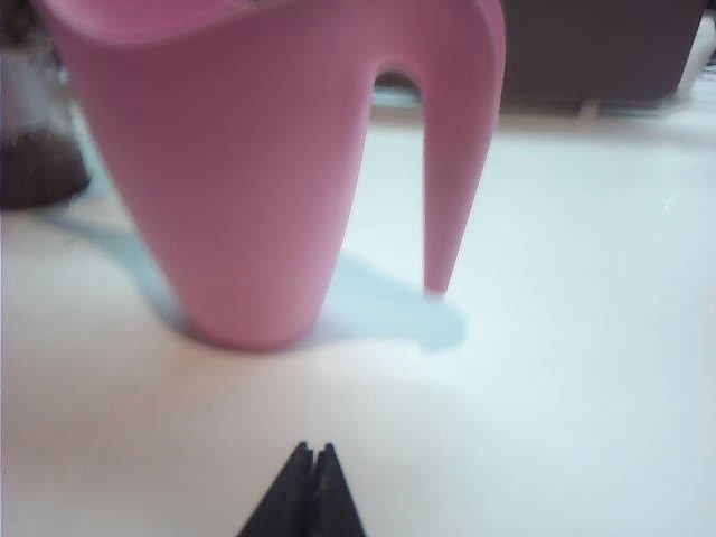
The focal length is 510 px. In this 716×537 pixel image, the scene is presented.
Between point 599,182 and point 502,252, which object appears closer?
point 502,252

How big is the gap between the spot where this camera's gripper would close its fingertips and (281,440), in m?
0.171

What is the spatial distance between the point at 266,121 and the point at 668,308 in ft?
0.991

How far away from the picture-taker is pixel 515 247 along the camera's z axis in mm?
417

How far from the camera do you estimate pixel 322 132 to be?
21.7 centimetres

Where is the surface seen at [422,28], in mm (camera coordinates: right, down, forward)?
(22, -90, 193)

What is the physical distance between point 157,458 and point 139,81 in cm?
17.2

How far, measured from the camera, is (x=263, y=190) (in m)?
0.225

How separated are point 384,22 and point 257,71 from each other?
5.1cm

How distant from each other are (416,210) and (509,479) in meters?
0.277

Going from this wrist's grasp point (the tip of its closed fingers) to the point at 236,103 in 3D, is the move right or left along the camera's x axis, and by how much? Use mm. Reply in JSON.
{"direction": "left", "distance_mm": 41}

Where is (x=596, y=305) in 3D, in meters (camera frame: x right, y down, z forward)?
(0.160, 0.027, 0.352)

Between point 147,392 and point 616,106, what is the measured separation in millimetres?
709

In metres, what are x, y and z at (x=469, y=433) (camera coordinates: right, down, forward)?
(0.054, 0.085, 0.261)

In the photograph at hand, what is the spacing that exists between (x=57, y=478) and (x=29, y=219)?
29.3cm

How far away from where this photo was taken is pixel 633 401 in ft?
0.921

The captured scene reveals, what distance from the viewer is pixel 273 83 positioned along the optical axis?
0.195 meters

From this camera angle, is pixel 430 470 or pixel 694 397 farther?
pixel 694 397

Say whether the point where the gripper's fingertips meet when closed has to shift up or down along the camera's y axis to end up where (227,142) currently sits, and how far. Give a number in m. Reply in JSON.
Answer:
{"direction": "up", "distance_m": 0.088}

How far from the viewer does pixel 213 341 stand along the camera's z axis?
31.7cm

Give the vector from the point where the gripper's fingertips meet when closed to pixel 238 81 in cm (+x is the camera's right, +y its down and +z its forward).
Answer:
(-3.8, -10.7, 9.7)

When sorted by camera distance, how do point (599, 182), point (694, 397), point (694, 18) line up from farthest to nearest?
point (694, 18)
point (599, 182)
point (694, 397)

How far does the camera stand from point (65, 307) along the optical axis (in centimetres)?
34.5

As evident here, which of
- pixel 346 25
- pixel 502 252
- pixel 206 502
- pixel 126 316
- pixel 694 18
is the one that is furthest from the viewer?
pixel 694 18

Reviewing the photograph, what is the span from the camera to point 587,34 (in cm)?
66.3

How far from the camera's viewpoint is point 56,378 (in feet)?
0.951

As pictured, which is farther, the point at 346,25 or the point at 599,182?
the point at 599,182
